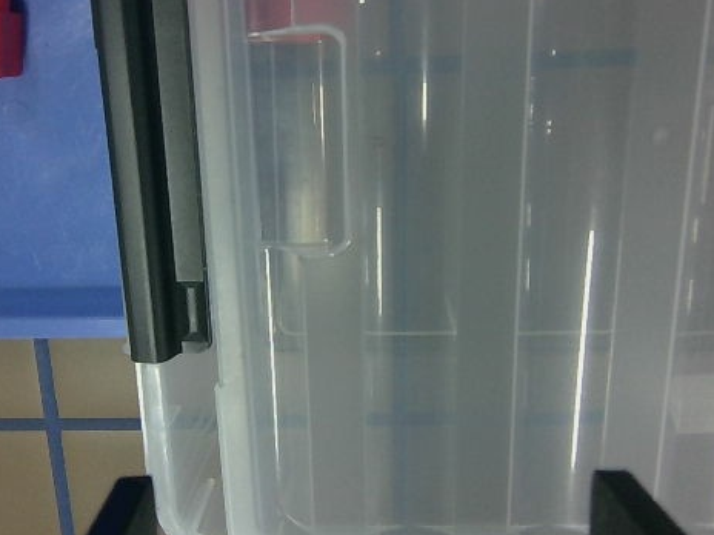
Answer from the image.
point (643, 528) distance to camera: 12.6 centimetres
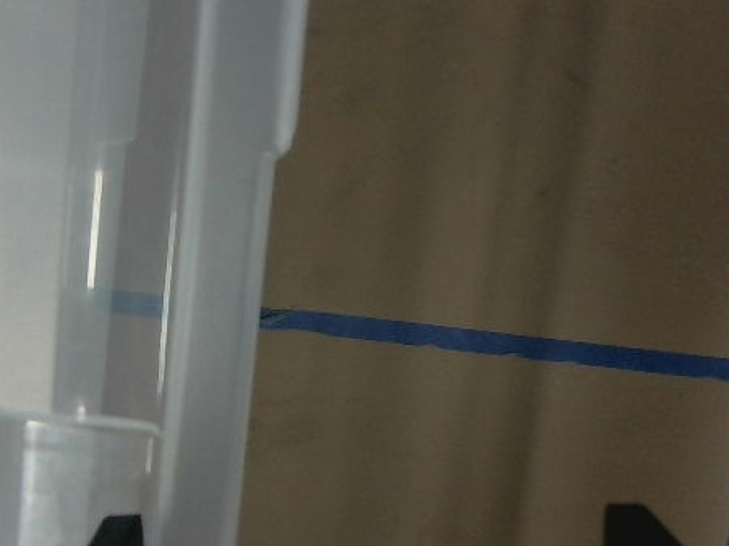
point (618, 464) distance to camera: 34.0 centimetres
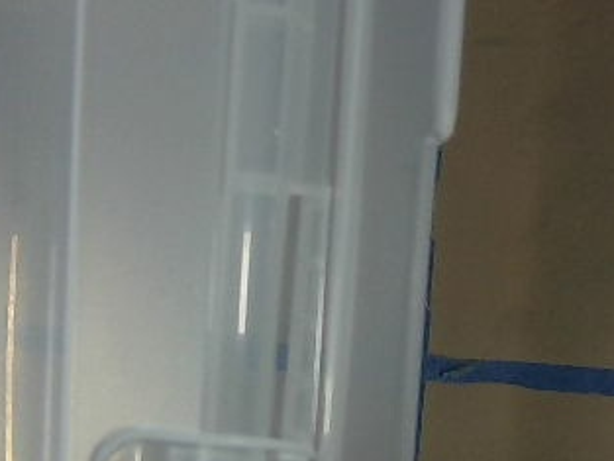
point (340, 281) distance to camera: 16.2 centimetres
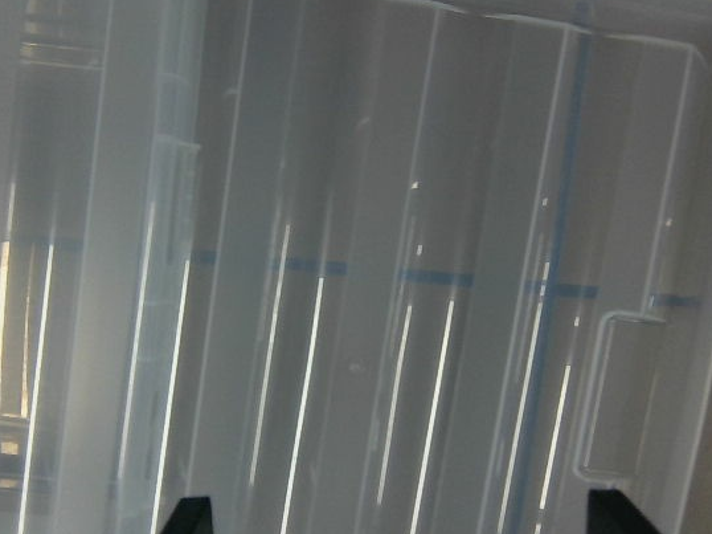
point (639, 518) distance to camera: 12.5 centimetres
